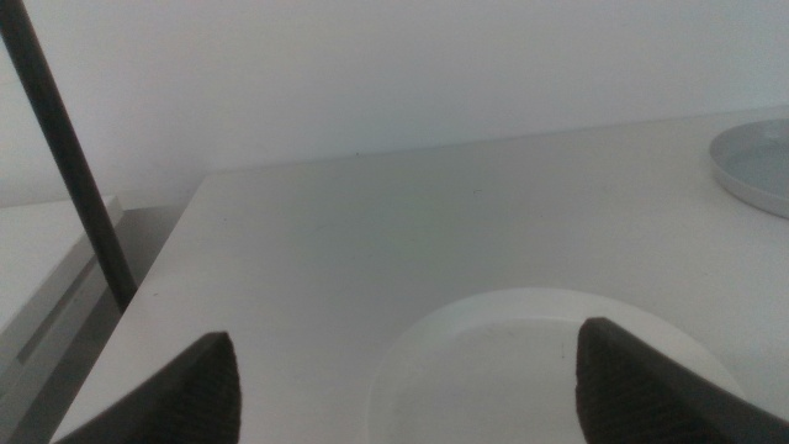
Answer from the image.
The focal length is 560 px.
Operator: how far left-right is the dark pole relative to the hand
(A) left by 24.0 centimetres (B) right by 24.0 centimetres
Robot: A
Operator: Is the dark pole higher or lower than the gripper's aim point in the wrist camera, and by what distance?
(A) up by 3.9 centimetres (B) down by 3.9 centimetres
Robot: A
